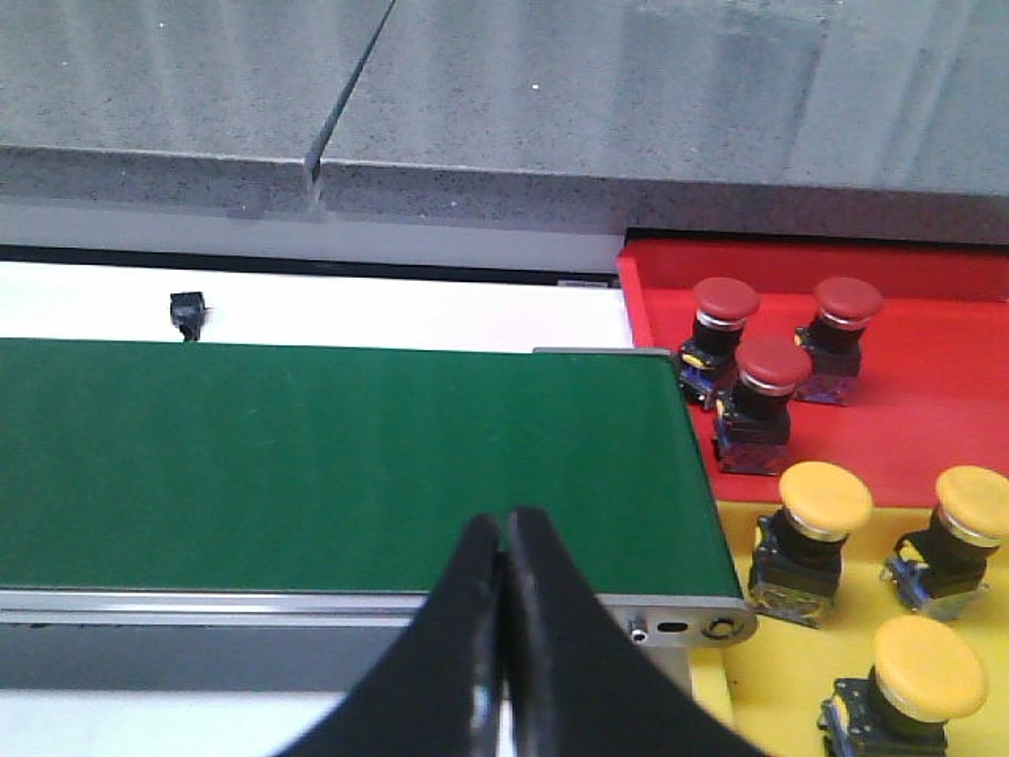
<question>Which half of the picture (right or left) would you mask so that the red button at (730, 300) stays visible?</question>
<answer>left</answer>
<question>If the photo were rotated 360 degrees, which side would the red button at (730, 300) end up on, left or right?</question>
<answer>right</answer>
